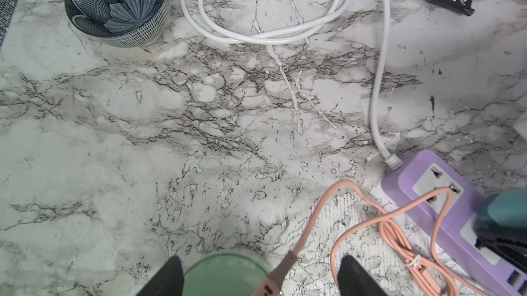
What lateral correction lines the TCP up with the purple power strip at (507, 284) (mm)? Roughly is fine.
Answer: right 201 mm
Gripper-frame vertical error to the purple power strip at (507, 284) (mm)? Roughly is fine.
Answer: down 89 mm
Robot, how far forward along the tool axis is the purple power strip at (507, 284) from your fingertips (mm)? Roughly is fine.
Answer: about 48 mm
